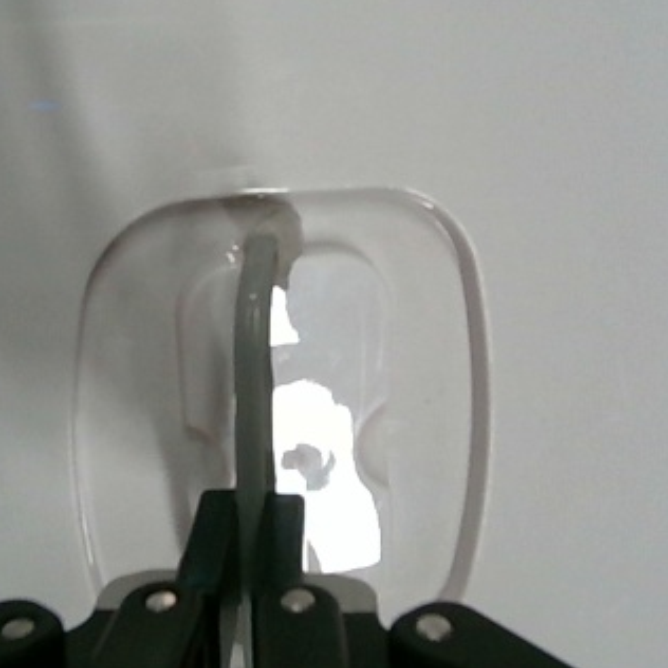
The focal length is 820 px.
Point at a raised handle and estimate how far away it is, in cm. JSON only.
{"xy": [250, 322], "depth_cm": 16.8}
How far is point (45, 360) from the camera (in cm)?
19.8
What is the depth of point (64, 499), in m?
0.205
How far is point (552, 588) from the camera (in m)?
0.248
